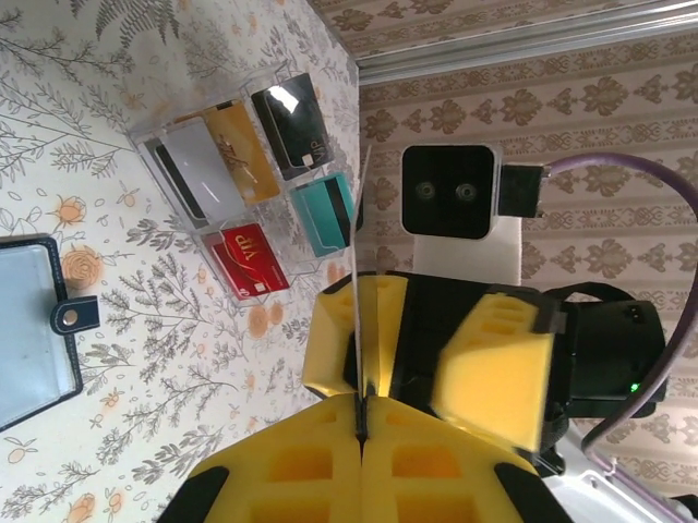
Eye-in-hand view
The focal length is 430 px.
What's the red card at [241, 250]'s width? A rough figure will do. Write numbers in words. five centimetres
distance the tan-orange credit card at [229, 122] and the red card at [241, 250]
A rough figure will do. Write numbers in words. twelve centimetres
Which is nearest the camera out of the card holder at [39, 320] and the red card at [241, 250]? the card holder
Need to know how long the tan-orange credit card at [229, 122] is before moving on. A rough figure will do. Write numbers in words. nine centimetres
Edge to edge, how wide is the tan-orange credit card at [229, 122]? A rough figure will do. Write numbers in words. three centimetres
